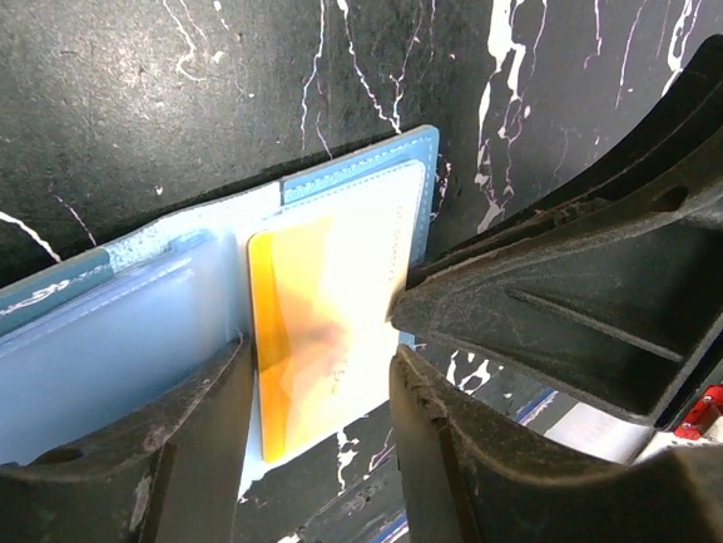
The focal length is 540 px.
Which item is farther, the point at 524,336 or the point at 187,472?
the point at 524,336

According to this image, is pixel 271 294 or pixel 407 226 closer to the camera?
pixel 271 294

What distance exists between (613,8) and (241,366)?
0.602 ft

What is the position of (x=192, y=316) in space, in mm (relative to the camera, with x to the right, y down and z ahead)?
(-40, 11, 125)

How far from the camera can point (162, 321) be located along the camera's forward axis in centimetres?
11.9

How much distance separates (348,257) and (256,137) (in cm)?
4.5

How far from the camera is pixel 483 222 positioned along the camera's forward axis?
20.8 cm

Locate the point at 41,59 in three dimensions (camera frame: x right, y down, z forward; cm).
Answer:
(-5.3, -3.5, 8.6)

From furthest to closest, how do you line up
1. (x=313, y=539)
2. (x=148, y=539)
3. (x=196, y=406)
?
(x=313, y=539)
(x=196, y=406)
(x=148, y=539)

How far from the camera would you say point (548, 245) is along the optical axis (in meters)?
0.152

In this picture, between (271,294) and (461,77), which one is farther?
(461,77)

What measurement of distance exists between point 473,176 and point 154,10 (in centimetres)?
12.1

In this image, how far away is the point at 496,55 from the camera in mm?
169

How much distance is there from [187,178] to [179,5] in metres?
0.033

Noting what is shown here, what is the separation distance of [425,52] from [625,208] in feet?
0.220

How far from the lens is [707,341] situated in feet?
0.472

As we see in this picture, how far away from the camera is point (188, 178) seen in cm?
11.5

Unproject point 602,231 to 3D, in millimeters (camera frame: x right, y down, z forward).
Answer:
(63, -10, 146)

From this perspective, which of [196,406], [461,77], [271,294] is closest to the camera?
[196,406]

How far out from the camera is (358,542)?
0.273 m

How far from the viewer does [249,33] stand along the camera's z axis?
11.0 cm

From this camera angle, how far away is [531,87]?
190mm
